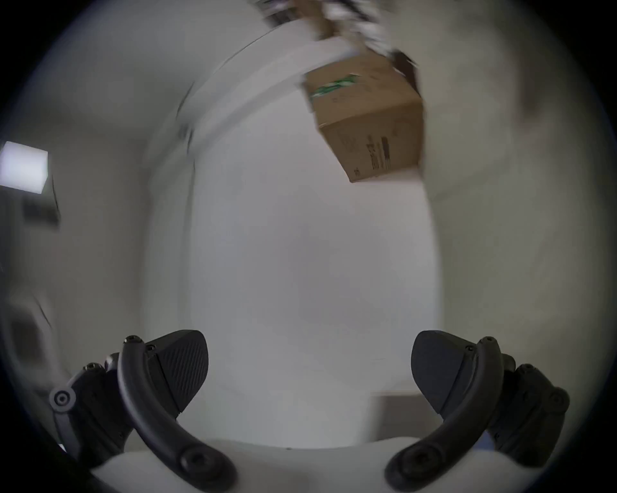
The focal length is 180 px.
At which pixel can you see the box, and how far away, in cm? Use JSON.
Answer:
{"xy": [370, 123], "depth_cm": 68.7}

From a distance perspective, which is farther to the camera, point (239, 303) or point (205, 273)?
point (205, 273)

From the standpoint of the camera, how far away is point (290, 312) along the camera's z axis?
1.359 metres

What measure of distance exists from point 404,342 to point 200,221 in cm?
254.9

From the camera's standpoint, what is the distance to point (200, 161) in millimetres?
2373

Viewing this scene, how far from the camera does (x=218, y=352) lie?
1.710 meters

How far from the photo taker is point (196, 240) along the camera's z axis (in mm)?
2121

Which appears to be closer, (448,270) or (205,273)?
(448,270)

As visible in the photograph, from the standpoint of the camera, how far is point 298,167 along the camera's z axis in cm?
148.1

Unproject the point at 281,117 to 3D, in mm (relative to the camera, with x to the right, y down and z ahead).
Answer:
(-297, -1427, 1668)

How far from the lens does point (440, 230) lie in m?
0.891

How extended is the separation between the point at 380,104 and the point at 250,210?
1.424m

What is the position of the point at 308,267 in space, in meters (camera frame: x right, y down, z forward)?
(0.000, 0.150, 1.334)

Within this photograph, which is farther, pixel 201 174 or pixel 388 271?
pixel 201 174

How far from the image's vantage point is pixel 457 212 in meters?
0.568

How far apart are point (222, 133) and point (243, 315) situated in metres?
2.506

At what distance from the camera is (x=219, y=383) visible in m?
1.676

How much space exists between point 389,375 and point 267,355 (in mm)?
1013
